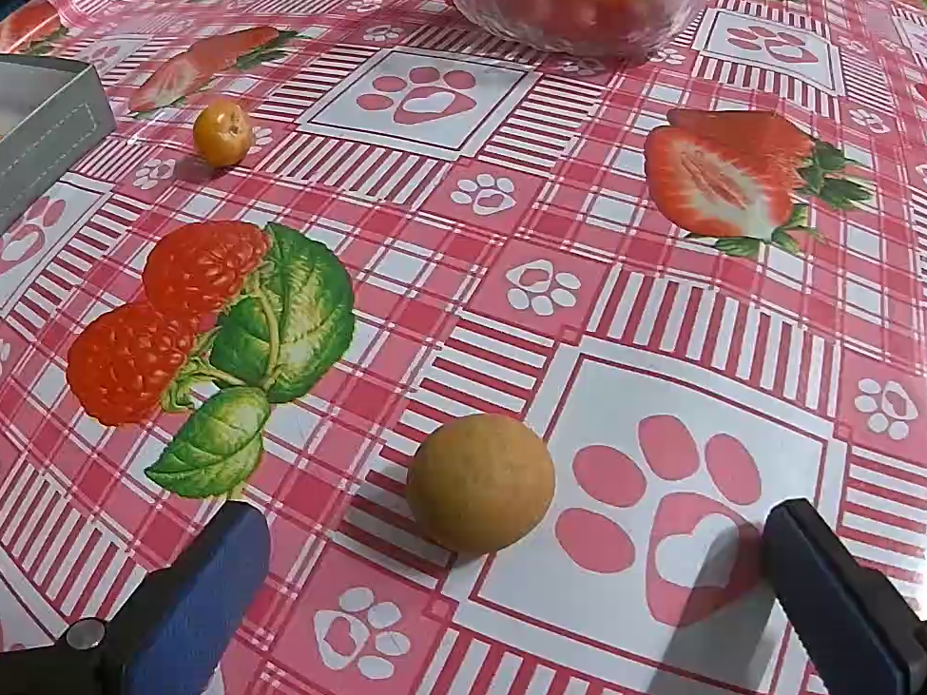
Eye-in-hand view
Along the camera's viewing axis, the tan round fruit is 3.8 inches out.
The real width of the tan round fruit is roughly 1.1 inches.
